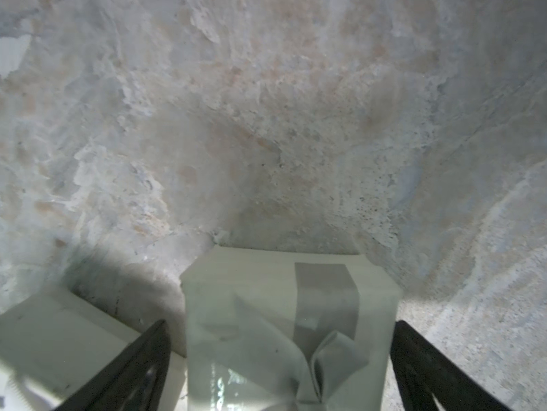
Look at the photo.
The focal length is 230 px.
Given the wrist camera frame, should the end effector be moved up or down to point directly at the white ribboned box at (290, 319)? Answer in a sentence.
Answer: In the wrist camera image, pointing straight at the white ribboned box at (290, 319) requires the gripper to move up.
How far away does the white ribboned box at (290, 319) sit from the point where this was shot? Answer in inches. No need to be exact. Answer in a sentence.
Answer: The camera's distance to the white ribboned box at (290, 319) comes out to 3 in.
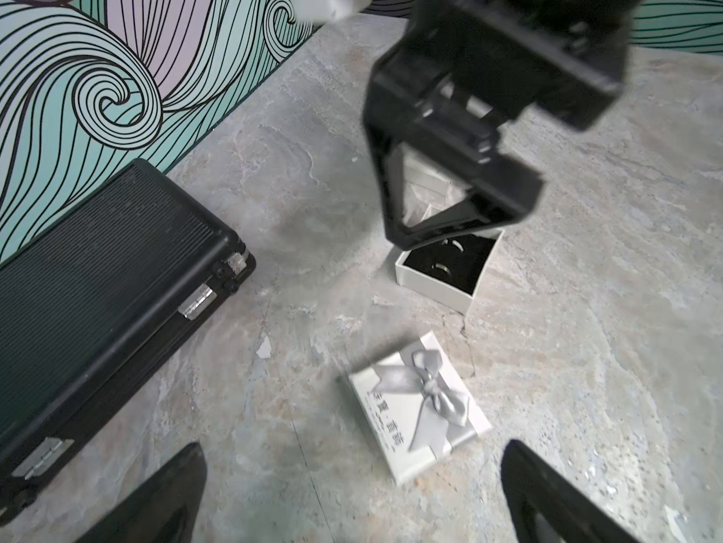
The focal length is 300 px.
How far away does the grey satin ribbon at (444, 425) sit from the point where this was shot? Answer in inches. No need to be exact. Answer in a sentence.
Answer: The camera's distance to the grey satin ribbon comes out to 8 in.
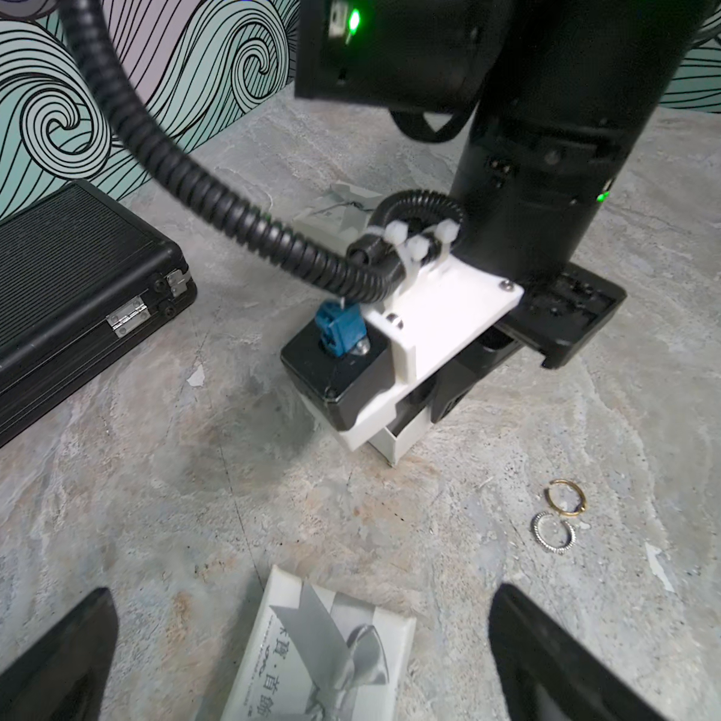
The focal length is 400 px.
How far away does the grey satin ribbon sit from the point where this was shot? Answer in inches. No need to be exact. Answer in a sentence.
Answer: The camera's distance to the grey satin ribbon comes out to 7 in.
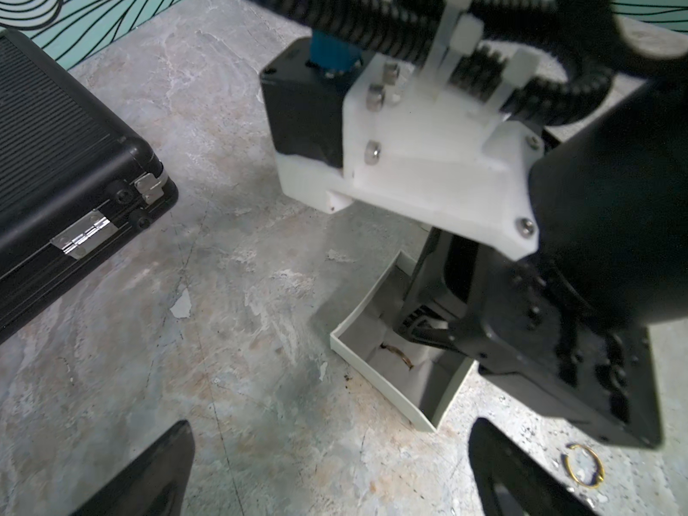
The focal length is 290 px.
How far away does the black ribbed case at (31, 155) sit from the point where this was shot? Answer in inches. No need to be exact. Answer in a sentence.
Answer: The camera's distance to the black ribbed case comes out to 8 in.
